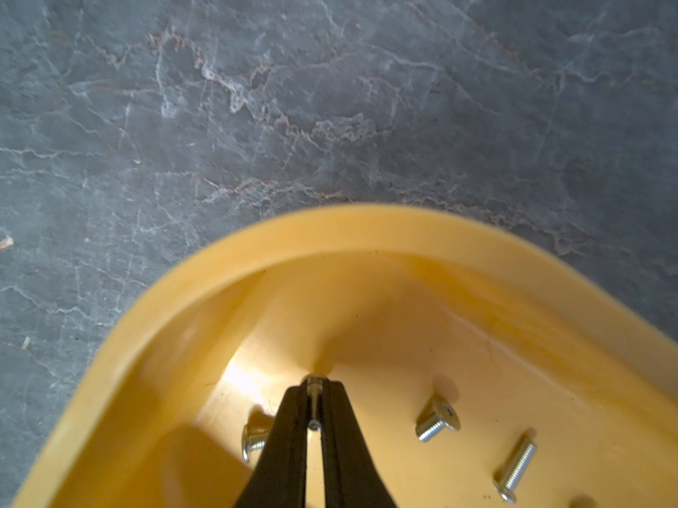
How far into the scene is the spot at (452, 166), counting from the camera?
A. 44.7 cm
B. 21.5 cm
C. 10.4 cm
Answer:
C. 10.4 cm
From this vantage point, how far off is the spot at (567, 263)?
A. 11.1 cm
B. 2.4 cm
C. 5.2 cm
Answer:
A. 11.1 cm
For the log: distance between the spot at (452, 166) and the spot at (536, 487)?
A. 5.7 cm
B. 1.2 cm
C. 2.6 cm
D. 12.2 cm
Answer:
D. 12.2 cm
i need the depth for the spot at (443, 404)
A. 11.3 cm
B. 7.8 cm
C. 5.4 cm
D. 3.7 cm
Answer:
A. 11.3 cm
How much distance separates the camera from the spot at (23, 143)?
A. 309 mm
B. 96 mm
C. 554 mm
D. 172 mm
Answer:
B. 96 mm
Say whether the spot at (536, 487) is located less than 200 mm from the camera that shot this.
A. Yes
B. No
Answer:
A. Yes
